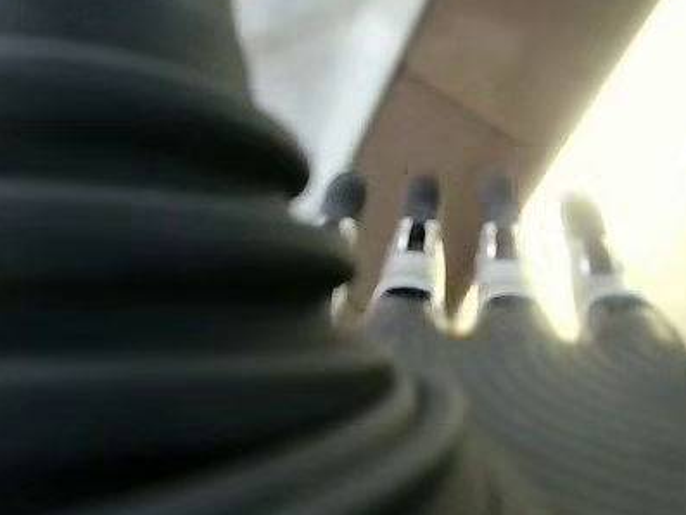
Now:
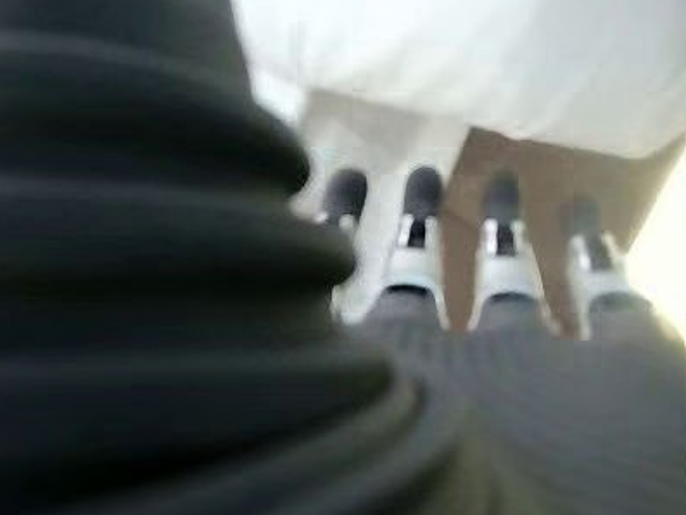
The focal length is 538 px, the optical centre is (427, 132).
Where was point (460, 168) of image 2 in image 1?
[427, 30]
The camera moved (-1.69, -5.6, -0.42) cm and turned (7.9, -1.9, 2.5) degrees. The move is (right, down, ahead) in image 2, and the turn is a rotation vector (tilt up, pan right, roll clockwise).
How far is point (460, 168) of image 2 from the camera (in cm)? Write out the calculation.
In image 1: (427, 30)
Lens distortion: small
With the camera's turn undone = (427, 30) rotated by (-7.9, 1.9, -2.5) degrees = (442, 105)
Disparity in y = 105 - 168 = -63 px
Pixels from centre = 105 - 132 = -27 px
Depth = (focal length * move down - pixels from centre * move ahead) / disparity = (538 * (-5.6) - (-27) * (-0.42)) / (-63) = (-3012.8 - 11.34) / (-63) = -3024.14 / (-63) = 48.0 cm
